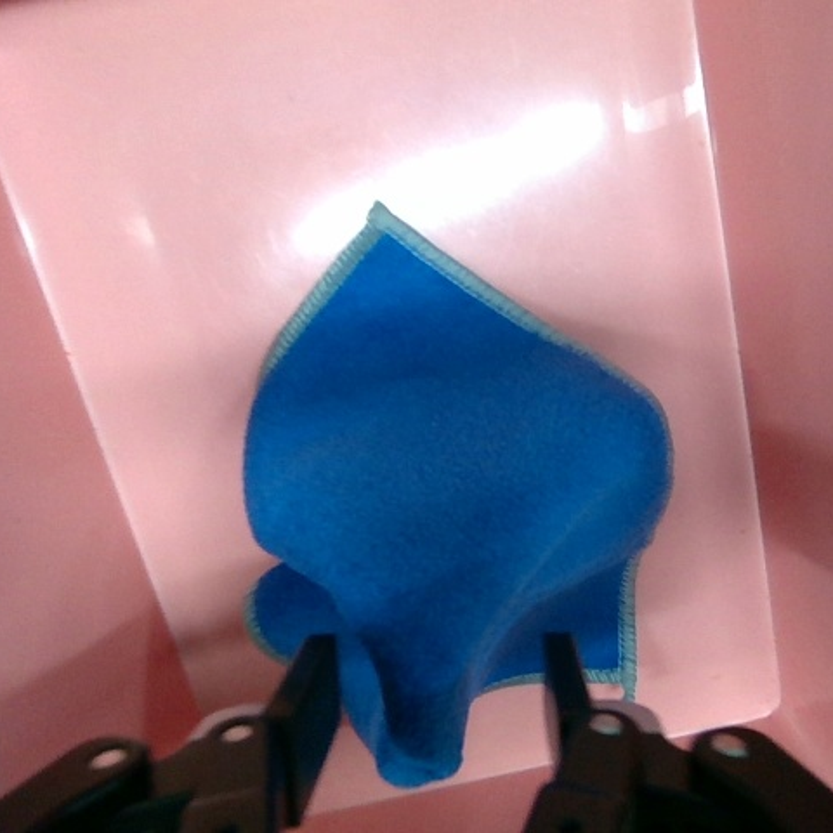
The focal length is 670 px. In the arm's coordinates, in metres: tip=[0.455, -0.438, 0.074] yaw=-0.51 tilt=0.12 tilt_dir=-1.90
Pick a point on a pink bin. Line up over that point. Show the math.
Pink bin: at (729, 191)
Spot straight below the gripper: (440, 663)
Error right in the picture ≈ 0.092 m
Error up in the picture ≈ 0.117 m
Picture right, in the arm's axes = (cos(yaw), sin(yaw)) = (cos(-0.51), sin(-0.51)) = (0.873, -0.488)
Picture up, in the arm's axes = (-sin(yaw), cos(yaw)) = (0.488, 0.873)
Move = error right × picture right + error up × picture up = 0.092 × (0.873, -0.488) + 0.117 × (0.488, 0.873) = (0.137, 0.057) m
New position = tip + move = (0.455, -0.438) + (0.137, 0.057) = (0.592, -0.381) m
Length of the move = √(0.137² + 0.057²) = 0.148 m
Lined up to begin with (within 0.02 m)? 0.148 ≥ 0.02, so no
